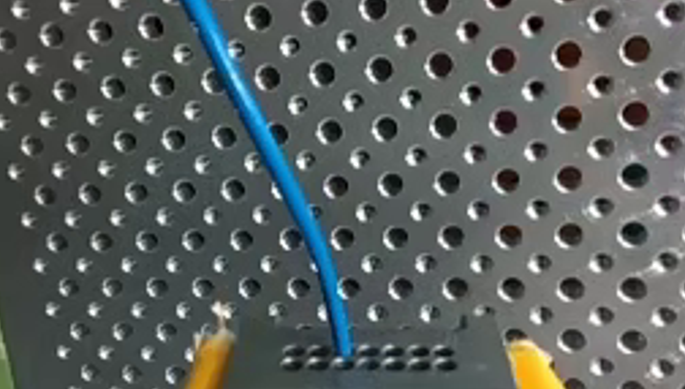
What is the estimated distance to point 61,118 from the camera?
31.4 cm

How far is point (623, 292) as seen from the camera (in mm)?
281

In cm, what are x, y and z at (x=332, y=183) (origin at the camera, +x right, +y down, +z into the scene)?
(-0.3, -0.4, 29.7)

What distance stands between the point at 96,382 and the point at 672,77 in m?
0.26

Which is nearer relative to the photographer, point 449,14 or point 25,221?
point 449,14

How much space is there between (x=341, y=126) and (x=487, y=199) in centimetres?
5.7

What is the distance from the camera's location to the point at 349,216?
11.62 inches

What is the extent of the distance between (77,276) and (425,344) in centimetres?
25.0

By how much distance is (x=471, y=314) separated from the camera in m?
0.29

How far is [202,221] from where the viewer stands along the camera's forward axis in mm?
312

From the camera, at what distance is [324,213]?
0.30 meters

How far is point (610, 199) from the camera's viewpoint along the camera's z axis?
0.885 ft

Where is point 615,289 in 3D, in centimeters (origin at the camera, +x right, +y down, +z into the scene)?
(9.4, 3.3, 27.8)

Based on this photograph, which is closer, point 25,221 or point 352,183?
point 352,183

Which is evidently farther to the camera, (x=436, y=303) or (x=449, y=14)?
(x=436, y=303)

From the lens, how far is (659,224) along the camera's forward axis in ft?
0.88

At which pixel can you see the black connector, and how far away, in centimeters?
(371, 379), 11.0 centimeters

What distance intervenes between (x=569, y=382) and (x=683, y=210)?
3.05 inches
